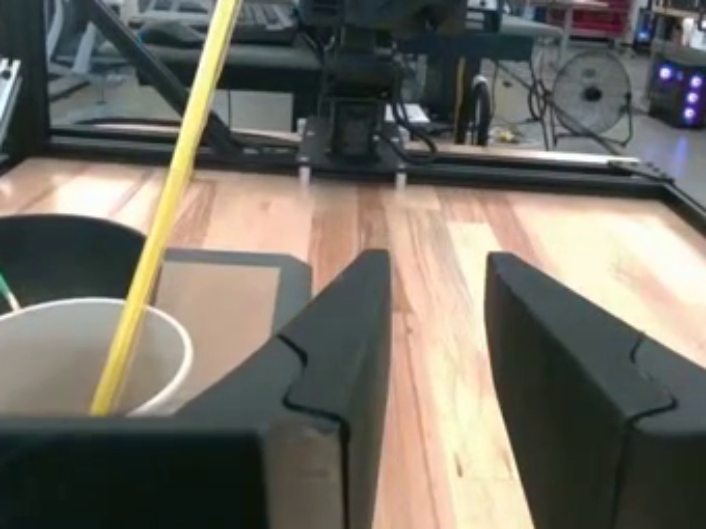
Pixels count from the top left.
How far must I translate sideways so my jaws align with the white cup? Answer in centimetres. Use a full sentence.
Seen from the wrist camera, the white cup is offset from the fingertips by 14.4 centimeters to the left.
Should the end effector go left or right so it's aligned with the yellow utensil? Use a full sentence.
Relative to my fingers, the yellow utensil is on my left.
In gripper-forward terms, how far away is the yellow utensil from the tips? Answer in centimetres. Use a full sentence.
Depth-wise, along the approach, the yellow utensil lies in front of the fingers by 10.6 centimeters.
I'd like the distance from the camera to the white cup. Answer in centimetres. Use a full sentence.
Relative to the camera, the white cup sits at a depth of 25.1 centimeters.
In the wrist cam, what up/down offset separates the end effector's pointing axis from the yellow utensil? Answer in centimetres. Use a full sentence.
Measured in the wrist cam image, the yellow utensil's vertical distance from the end effector's aim line is 11.3 centimeters down.
